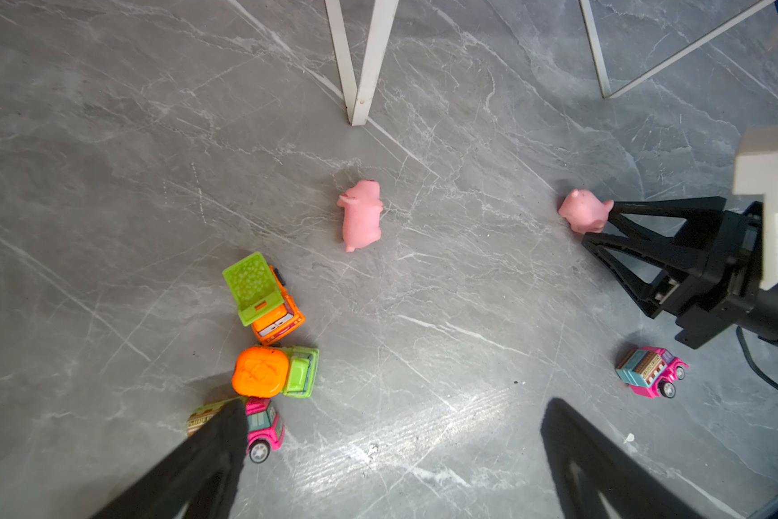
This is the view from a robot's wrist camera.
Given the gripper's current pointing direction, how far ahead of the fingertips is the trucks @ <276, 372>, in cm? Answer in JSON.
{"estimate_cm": 6.6}
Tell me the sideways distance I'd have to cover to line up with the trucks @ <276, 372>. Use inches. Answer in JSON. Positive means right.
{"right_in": -2.7}
